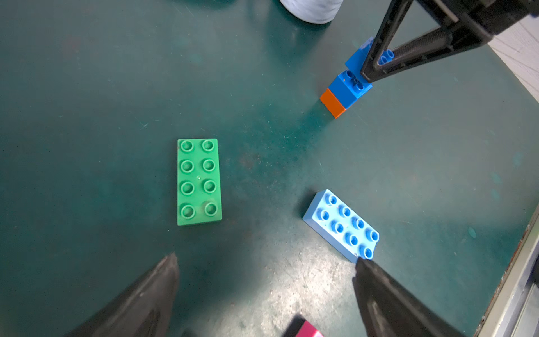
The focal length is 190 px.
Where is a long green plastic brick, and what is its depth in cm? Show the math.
Location: (199, 181)
Opposite edges: (198, 139), (199, 223)
Span in the image = √((199 - 198)² + (223 - 139)²) = 84 px
Real span ≈ 6.2 cm
Depth = focal length · real span / span in the image = 190 · 6.2 / 84 = 14.0 cm
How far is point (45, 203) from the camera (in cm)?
13.0
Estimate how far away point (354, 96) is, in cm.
19.2
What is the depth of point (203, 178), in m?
0.15
